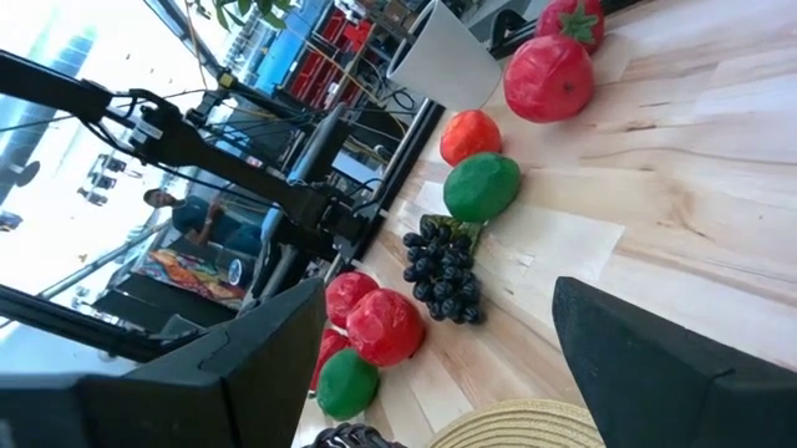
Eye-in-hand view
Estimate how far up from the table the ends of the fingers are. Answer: Around 6.6 in.
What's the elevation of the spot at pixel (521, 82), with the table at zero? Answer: Around 2.5 in.
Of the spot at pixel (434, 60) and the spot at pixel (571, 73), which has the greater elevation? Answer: The spot at pixel (434, 60).
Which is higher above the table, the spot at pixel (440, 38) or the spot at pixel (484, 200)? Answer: The spot at pixel (440, 38).
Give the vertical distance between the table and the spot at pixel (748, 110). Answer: Around 0.0 in.
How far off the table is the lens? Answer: Around 8.8 in.
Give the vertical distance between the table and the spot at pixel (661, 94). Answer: Around 0.0 in.
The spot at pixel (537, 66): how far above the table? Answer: Around 2.6 in.
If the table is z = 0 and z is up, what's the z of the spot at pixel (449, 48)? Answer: Around 3.5 in.
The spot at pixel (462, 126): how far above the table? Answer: Around 2.2 in.
